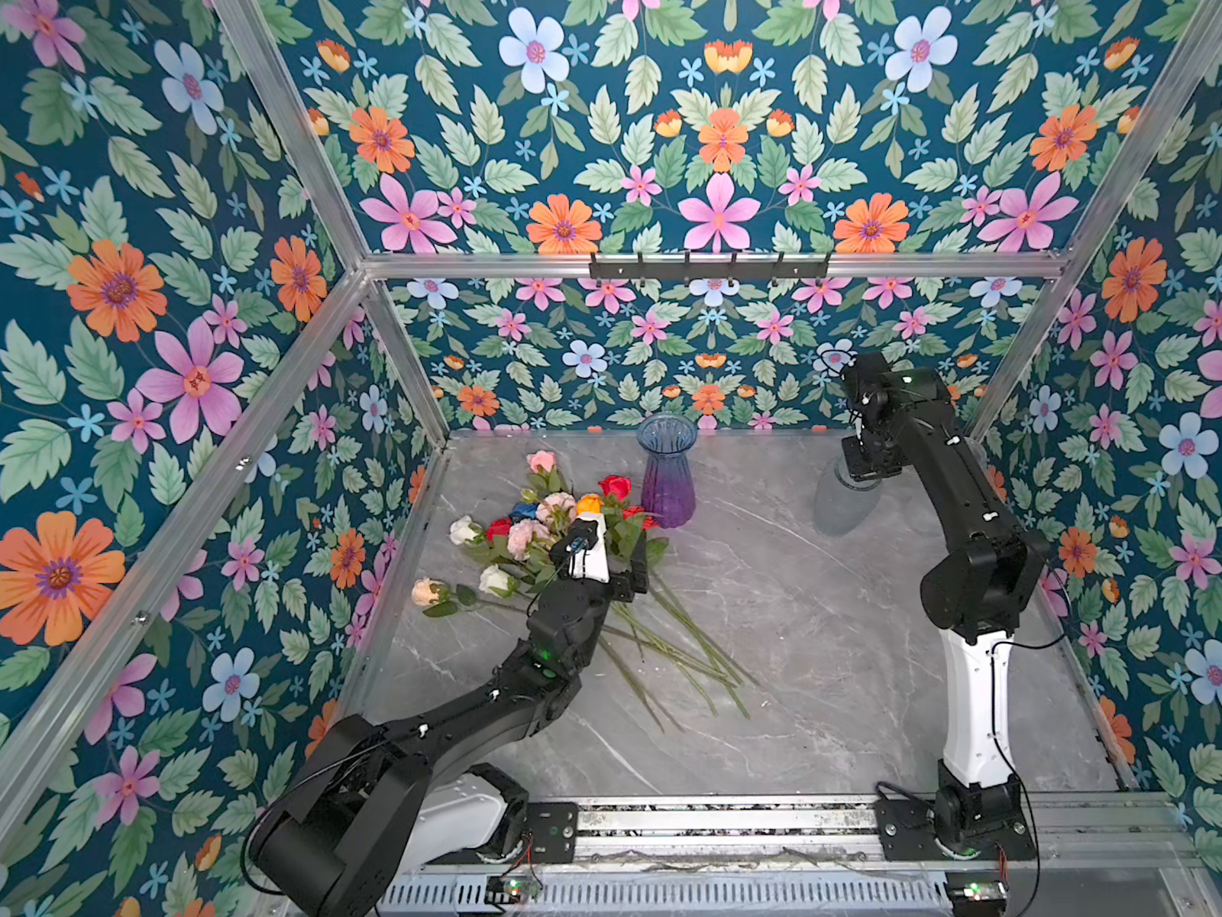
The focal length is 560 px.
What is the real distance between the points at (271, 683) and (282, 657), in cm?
3.7
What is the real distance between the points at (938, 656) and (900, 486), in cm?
35.6
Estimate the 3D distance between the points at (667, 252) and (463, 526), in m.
0.606
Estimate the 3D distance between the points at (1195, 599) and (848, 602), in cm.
45.8
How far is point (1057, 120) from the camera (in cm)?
79.5
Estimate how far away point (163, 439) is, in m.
0.613
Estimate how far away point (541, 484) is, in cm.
110.7
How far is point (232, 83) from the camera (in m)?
0.703
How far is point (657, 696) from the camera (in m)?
0.872
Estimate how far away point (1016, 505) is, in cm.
112.6
